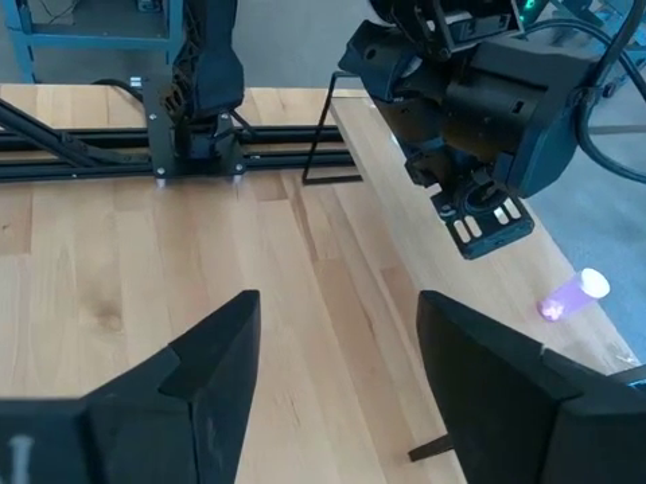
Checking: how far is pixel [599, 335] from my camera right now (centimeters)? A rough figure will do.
About 45 cm.
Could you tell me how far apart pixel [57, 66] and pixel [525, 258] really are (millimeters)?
2058 mm
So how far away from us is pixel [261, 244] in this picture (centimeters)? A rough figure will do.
Looks like 57 cm.
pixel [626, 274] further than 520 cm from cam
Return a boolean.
False
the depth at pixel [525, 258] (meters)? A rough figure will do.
Its depth is about 0.48 m.
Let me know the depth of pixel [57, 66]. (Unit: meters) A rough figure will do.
Estimated at 1.78 m.
